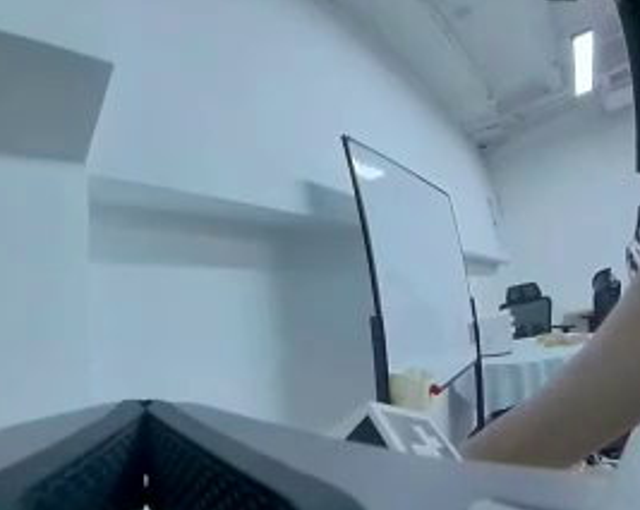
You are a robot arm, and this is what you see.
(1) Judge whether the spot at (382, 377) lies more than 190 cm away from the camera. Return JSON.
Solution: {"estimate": false}
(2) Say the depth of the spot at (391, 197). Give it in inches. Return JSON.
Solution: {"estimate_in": 55.4}
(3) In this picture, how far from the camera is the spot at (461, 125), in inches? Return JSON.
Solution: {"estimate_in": 178.5}
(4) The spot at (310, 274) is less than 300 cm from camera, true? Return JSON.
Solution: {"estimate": true}
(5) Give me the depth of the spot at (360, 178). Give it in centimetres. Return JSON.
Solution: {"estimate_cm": 121.9}
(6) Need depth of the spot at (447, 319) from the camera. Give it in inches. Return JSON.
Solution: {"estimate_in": 65.9}
